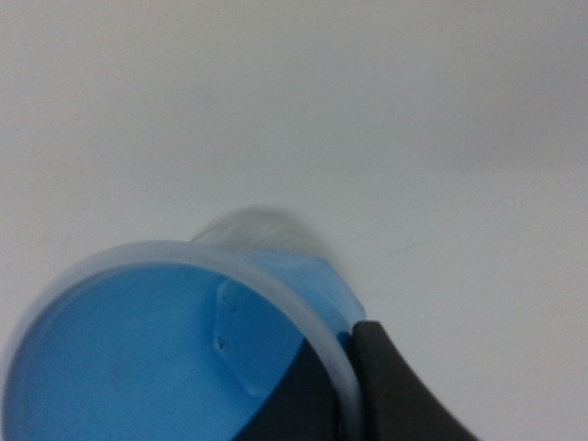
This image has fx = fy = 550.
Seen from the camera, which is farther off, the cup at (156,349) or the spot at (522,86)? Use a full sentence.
Between the spot at (522,86) and the cup at (156,349), the one that lies farther from the camera is the spot at (522,86).
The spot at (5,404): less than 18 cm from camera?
No
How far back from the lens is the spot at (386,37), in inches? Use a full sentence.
The spot at (386,37) appears at a camera distance of 10 in.
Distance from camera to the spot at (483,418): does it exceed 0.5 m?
No
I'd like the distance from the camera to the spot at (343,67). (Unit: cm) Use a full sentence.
Measured from the camera, the spot at (343,67) is 26 cm away.
